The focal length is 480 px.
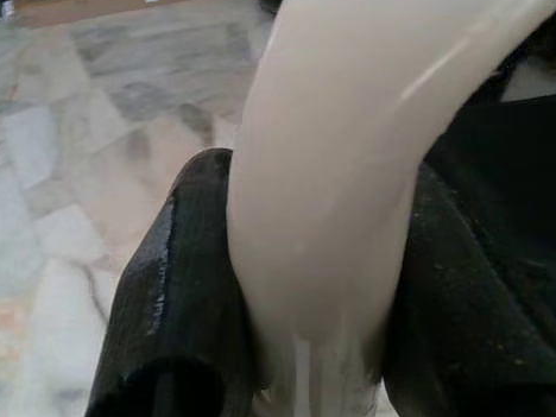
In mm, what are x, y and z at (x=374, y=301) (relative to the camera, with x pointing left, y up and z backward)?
(-12, -11, -62)

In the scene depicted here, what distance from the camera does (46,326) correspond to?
0.89m

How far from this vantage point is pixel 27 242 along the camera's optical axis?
3.355 feet

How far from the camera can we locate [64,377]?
32.33 inches

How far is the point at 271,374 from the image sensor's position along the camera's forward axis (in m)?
0.07

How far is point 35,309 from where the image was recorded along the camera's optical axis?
90.8 cm

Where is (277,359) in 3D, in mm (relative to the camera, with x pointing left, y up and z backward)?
(0, -20, -67)

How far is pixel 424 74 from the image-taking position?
7.3cm

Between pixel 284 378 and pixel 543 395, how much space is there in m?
0.04

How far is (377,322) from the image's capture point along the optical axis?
0.07m

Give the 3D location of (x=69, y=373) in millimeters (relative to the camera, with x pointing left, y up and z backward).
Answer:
(358, -283, -826)

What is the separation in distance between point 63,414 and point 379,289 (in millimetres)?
868

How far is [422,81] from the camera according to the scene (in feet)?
0.24

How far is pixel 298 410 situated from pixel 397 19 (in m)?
0.06

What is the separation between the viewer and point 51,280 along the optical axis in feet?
3.12

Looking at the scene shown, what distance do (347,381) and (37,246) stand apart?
42.64 inches
